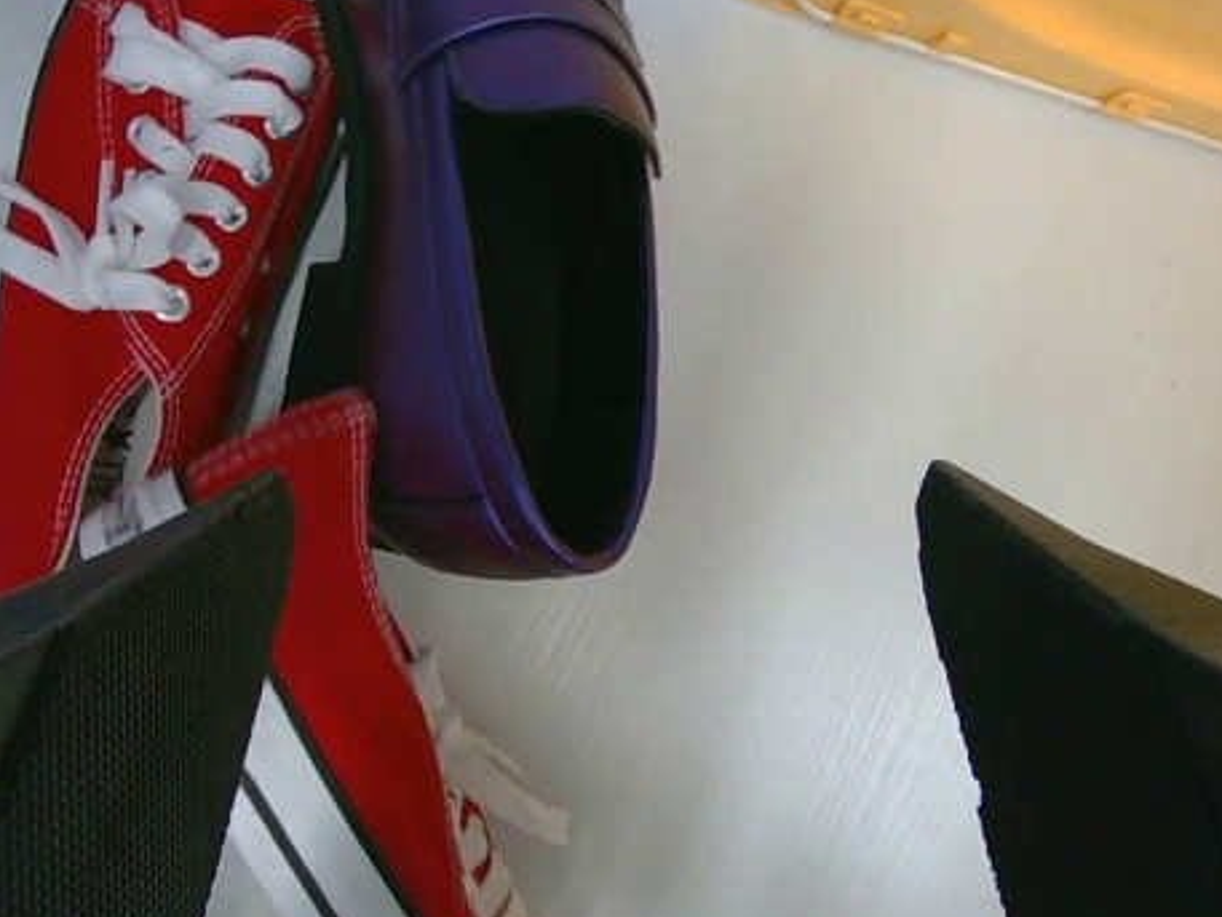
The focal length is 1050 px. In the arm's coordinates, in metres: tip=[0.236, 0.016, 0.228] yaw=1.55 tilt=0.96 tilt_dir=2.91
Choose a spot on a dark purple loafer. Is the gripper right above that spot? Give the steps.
Dark purple loafer: at (549, 466)
Going straight down, the gripper lands at: (470, 456)
Error right in the picture ≈ 0.029 m
Error up in the picture ≈ -0.004 m
Picture right, in the arm's axes = (cos(yaw), sin(yaw)) = (cos(1.55), sin(1.55)) = (0.021, 1.000)
Picture up, in the arm's axes = (-sin(yaw), cos(yaw)) = (-1.000, 0.021)
Move = error right × picture right + error up × picture up = 0.029 × (0.021, 1.000) + (-0.004) × (-1.000, 0.021) = (0.005, 0.029) m
Goal = tip + move = (0.236, 0.016) + (0.005, 0.029) = (0.241, 0.045) m
Distance to move = √(0.005² + 0.029²) = 0.029 m
Lined up (within 0.02 m)? 0.029 ≥ 0.02, so no
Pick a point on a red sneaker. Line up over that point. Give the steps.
Red sneaker: at (145, 233)
Going straight down, the gripper lands at: (470, 456)
Error right in the picture ≈ -0.078 m
Error up in the picture ≈ 0.057 m
Picture right, in the arm's axes = (cos(yaw), sin(yaw)) = (cos(1.55), sin(1.55)) = (0.021, 1.000)
Picture up, in the arm's axes = (-sin(yaw), cos(yaw)) = (-1.000, 0.021)
Move = error right × picture right + error up × picture up = -0.078 × (0.021, 1.000) + 0.057 × (-1.000, 0.021) = (-0.059, -0.077) m
Goal = tip + move = (0.236, 0.016) + (-0.059, -0.077) = (0.177, -0.061) m
Distance to move = √((-0.059)² + (-0.077)²) = 0.097 m
Already lined up (within 0.02 m)? 0.097 ≥ 0.02, so no
